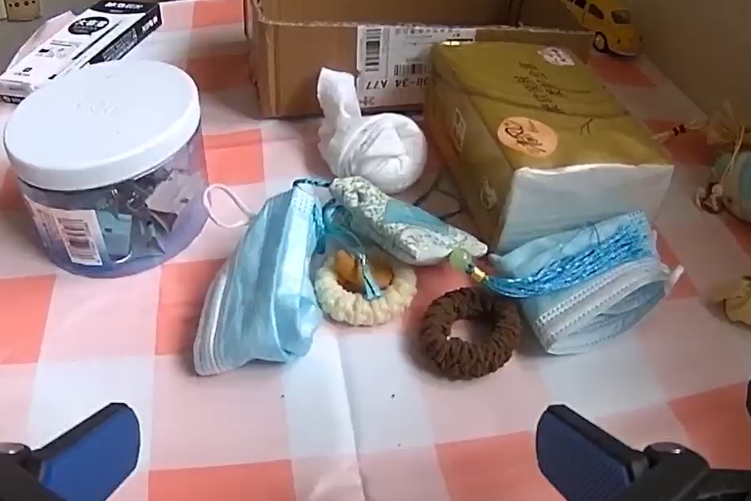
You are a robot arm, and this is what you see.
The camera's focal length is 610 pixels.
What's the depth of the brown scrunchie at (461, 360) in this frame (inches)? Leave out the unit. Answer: 9.5
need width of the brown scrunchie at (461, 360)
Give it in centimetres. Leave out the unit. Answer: 4.1
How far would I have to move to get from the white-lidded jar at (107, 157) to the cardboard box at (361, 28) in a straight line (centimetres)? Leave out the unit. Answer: 17.4
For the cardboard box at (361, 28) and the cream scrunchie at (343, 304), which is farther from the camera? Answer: cardboard box
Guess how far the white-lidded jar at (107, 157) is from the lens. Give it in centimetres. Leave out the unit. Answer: 24.2
